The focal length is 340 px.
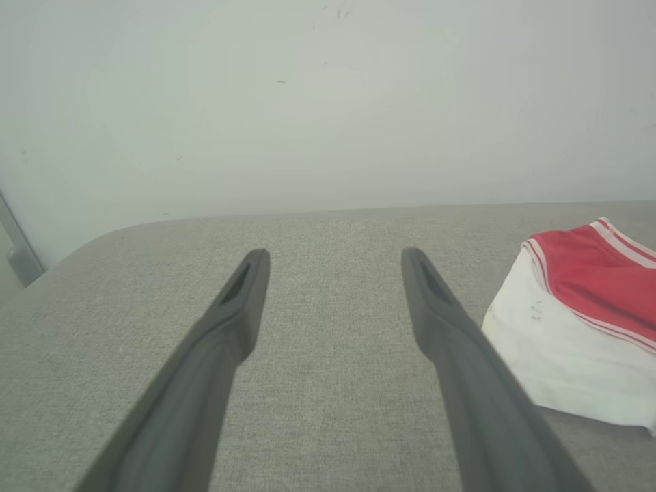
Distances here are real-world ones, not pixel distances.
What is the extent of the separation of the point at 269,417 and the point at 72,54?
26.17 inches

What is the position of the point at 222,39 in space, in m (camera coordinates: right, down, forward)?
(-0.167, -0.328, 0.522)

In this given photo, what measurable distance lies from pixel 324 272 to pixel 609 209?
0.389 m

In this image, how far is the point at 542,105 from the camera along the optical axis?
0.532 metres

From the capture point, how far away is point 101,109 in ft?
1.947

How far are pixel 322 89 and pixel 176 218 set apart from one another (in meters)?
0.391

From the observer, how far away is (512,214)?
1.363 ft

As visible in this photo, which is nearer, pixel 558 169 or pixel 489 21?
pixel 489 21

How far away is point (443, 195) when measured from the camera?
627 mm

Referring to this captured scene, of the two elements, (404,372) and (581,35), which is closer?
(404,372)

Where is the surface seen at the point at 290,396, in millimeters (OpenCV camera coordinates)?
(-25, 100, 225)

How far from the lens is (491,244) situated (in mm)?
355

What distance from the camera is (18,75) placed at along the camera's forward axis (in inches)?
22.42

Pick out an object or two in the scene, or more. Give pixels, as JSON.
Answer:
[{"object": "garment", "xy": [636, 322]}]

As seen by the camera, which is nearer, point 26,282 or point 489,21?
point 489,21

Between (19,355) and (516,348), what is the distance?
398mm

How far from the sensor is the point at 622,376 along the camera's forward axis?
0.193 metres

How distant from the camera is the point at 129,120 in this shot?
0.600m
